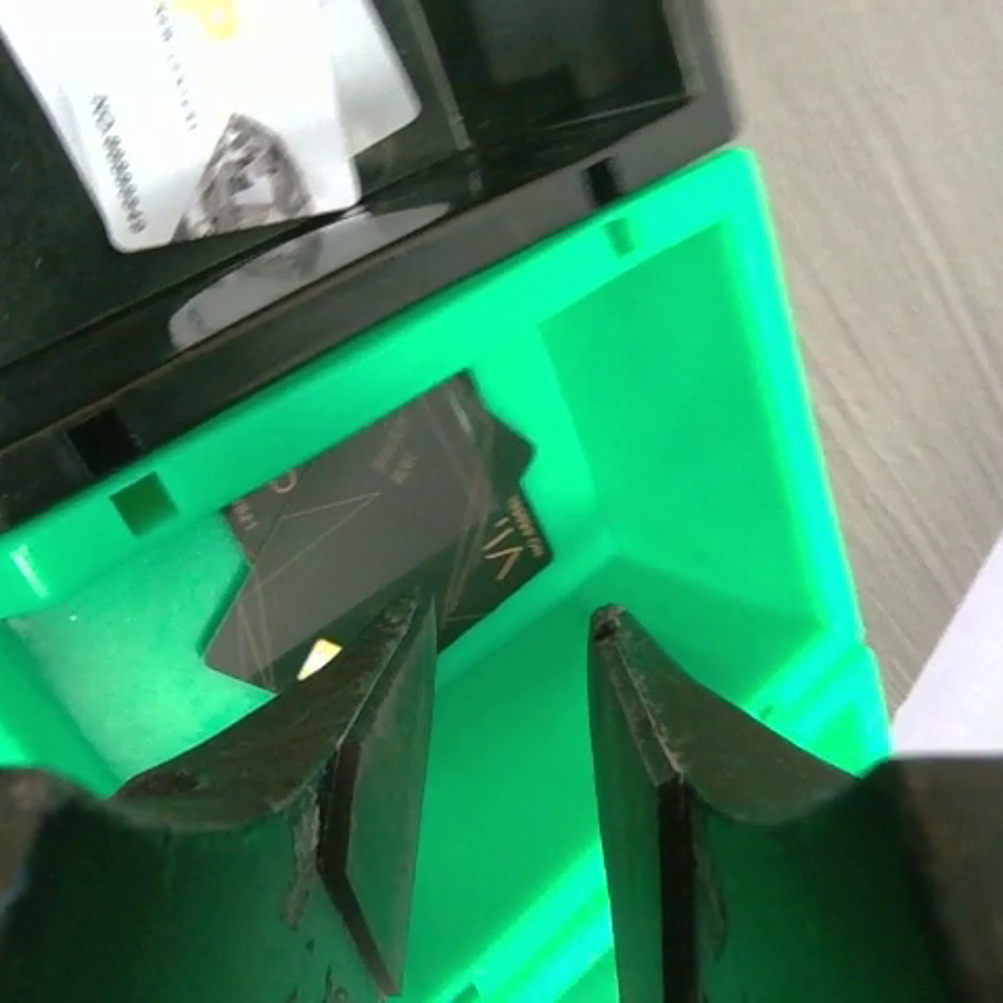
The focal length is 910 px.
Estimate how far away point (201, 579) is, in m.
0.200
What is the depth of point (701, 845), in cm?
6.2
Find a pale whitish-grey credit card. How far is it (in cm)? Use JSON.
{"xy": [220, 99], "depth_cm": 18.2}
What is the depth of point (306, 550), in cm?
21.2
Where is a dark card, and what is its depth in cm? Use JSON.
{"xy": [398, 517], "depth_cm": 22.3}
